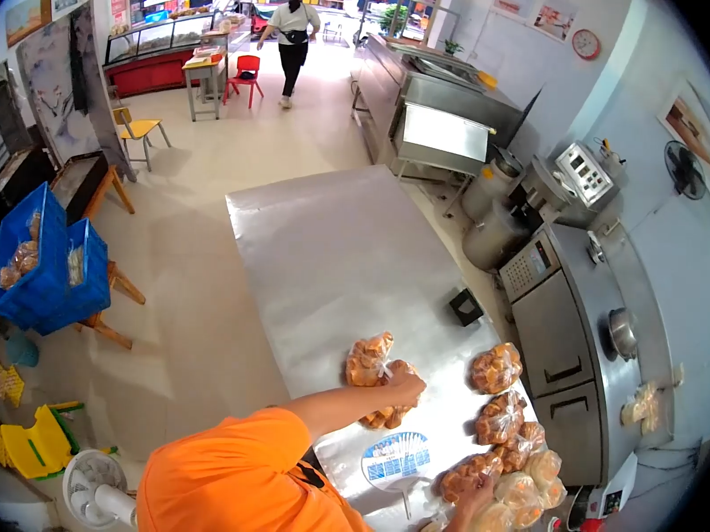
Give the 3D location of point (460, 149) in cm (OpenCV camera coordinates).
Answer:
(81.0, -87.2, 183.4)

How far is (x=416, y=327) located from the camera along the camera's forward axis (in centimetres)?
94.4

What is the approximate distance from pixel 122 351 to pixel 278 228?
1.070 metres

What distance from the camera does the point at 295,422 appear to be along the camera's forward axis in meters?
0.321

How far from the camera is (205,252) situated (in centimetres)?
171.3

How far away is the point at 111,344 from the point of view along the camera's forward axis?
947 mm

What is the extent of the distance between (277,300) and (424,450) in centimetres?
69.6

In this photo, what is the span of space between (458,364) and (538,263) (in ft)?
3.840

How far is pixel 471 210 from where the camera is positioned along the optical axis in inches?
83.95

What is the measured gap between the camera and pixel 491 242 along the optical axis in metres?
1.915

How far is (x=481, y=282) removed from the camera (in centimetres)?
210.8

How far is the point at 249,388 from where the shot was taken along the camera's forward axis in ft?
4.896

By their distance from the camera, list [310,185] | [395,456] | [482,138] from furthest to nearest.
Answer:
[482,138] > [310,185] > [395,456]

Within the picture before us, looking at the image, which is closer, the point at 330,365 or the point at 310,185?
the point at 330,365

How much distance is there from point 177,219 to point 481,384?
2.071 meters

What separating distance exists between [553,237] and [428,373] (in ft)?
4.504

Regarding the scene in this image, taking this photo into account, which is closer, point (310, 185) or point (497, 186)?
point (310, 185)

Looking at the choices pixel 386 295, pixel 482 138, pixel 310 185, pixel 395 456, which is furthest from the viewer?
pixel 482 138

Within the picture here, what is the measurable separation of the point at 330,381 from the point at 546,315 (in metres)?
1.482

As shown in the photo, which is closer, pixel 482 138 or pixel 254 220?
pixel 254 220

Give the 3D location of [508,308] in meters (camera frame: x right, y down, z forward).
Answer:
(1.264, 0.349, 1.973)

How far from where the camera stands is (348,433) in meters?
0.699

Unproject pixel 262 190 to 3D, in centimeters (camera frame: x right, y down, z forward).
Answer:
(-39.9, -33.1, 111.2)
